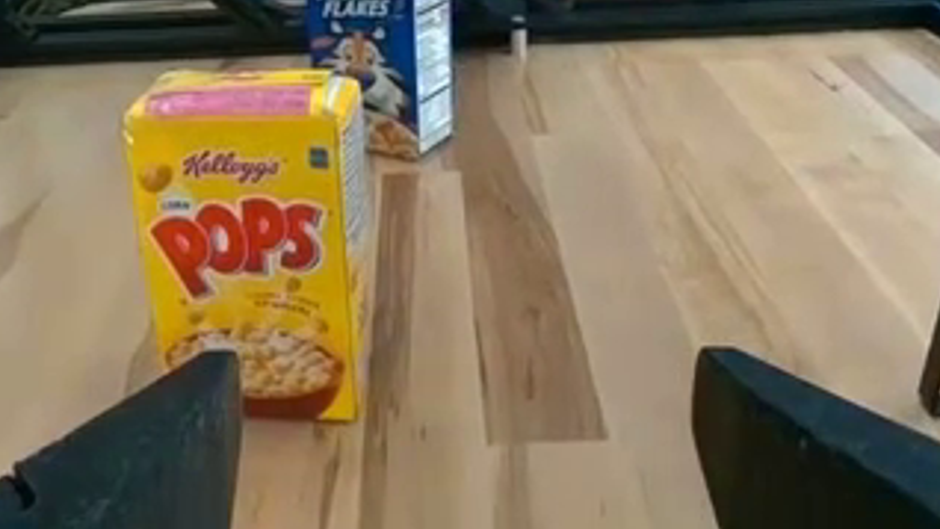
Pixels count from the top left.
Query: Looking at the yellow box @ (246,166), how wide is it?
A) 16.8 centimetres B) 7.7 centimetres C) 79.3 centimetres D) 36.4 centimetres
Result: B
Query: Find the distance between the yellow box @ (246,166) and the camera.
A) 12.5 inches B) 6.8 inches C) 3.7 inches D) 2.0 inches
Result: A
